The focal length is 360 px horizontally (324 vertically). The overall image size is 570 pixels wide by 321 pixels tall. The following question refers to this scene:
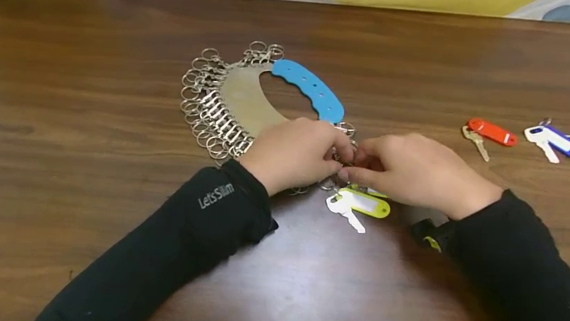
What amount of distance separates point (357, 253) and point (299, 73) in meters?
0.257

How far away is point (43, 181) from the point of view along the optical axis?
0.364 m

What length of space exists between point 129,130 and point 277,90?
7.51 inches

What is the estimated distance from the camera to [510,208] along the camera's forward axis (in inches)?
12.45

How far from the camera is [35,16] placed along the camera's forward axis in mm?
482

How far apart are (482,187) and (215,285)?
0.828ft

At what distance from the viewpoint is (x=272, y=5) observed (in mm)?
547

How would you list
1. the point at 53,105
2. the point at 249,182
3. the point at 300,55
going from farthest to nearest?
the point at 300,55
the point at 53,105
the point at 249,182

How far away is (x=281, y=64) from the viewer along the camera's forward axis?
0.484 m

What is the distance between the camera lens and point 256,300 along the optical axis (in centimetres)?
34.0

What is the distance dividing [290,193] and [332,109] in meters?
0.133

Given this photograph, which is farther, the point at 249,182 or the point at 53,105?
the point at 53,105

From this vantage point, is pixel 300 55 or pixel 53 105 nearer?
pixel 53 105

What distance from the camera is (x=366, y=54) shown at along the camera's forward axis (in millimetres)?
519

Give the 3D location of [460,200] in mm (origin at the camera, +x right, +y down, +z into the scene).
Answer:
(140, 36, 314)

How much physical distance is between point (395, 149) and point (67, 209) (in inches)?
13.28

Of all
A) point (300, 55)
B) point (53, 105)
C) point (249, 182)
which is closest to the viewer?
point (249, 182)

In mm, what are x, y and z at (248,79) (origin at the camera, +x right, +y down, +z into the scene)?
(-48, -115, 464)

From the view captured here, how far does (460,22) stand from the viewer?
1.923ft

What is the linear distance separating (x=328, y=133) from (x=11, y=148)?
1.160 feet

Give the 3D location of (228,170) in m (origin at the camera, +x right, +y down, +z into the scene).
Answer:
(-0.050, 0.009, 0.312)

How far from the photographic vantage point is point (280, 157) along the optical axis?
31.5cm
